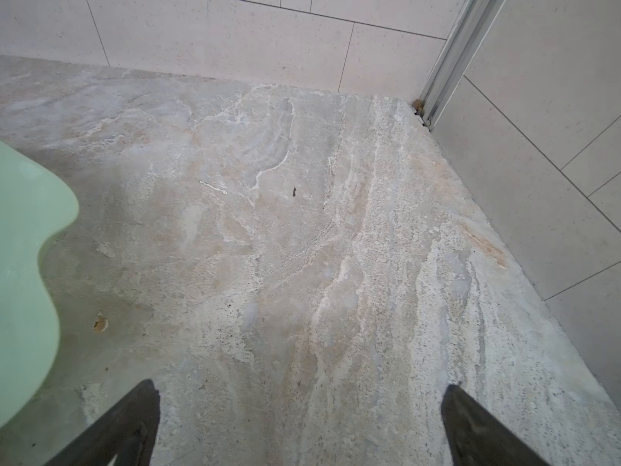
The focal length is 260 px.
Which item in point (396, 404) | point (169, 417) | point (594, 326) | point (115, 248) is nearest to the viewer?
point (169, 417)

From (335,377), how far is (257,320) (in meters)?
0.06

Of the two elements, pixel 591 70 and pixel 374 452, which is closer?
pixel 374 452

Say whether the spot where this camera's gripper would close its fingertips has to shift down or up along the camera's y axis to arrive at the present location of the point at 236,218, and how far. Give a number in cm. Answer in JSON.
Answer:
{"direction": "up", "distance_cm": 6.5}

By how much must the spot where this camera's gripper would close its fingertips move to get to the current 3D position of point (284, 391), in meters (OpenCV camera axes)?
(-0.014, 0.032, 0.056)

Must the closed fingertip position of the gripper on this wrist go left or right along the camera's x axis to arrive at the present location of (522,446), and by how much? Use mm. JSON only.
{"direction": "right", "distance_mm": 54}

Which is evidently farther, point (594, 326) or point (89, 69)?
point (89, 69)

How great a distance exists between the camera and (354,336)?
17.5cm

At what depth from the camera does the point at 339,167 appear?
0.28 meters

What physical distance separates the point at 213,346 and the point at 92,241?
11.2 cm

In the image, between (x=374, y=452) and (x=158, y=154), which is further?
(x=158, y=154)

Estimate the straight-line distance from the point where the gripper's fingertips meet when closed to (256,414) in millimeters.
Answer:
67

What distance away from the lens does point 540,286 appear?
11.15 inches

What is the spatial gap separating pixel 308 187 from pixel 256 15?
22.8cm

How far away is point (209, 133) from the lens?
275mm

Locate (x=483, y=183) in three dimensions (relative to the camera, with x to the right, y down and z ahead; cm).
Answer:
(23.1, -6.1, 35.3)

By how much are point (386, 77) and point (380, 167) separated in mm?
192

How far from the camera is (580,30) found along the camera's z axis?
25.7 centimetres

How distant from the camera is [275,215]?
22.5 centimetres

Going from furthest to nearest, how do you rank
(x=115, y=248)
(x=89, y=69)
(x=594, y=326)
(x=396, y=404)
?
(x=89, y=69), (x=594, y=326), (x=115, y=248), (x=396, y=404)

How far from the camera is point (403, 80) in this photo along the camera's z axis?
0.41m

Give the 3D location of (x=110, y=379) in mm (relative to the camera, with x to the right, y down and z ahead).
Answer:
(-107, 73, 137)

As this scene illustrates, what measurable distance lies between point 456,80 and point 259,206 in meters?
0.36

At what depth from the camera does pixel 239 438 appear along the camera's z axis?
13.2 cm

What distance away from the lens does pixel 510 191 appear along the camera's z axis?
31.7 cm

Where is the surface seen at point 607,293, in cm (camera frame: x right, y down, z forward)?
(26.7, 5.1, 23.2)

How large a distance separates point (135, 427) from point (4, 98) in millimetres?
340
